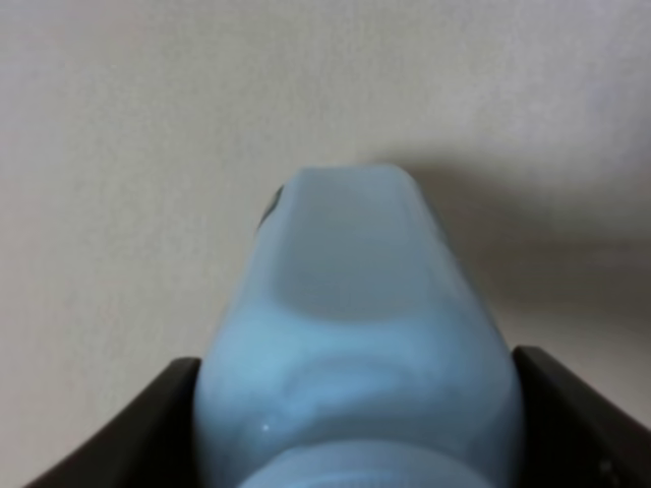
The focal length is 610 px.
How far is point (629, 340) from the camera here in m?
0.273

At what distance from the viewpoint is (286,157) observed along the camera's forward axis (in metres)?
0.263

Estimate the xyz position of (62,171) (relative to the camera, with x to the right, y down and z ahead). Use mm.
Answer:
(-115, -33, 267)

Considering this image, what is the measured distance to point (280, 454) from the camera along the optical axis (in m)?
0.085

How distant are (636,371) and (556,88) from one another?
0.129 m

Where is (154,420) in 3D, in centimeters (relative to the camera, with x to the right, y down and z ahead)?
(-2.6, 2.5, 9.1)

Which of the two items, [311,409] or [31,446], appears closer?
[311,409]

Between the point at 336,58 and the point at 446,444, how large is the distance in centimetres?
19.6

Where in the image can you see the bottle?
(356, 325)

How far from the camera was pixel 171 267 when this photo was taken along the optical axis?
0.278 m

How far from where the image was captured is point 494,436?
9.2cm

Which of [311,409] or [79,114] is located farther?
[79,114]

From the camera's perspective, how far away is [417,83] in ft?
0.833

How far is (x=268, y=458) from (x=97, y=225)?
0.214 m

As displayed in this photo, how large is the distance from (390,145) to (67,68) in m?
0.136

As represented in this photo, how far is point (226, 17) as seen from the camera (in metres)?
0.248

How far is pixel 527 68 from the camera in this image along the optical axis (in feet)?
0.824
